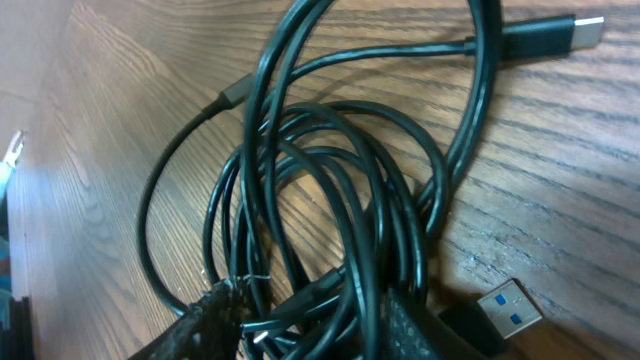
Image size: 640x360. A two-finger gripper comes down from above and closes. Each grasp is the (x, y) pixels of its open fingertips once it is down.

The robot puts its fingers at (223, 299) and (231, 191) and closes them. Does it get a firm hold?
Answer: No

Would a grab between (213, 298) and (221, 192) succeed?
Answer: Yes

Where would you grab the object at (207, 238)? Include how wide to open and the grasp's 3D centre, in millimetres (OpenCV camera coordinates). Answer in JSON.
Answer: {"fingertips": [[214, 305], [217, 187]], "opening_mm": 68, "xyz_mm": [-59, 38, 189]}

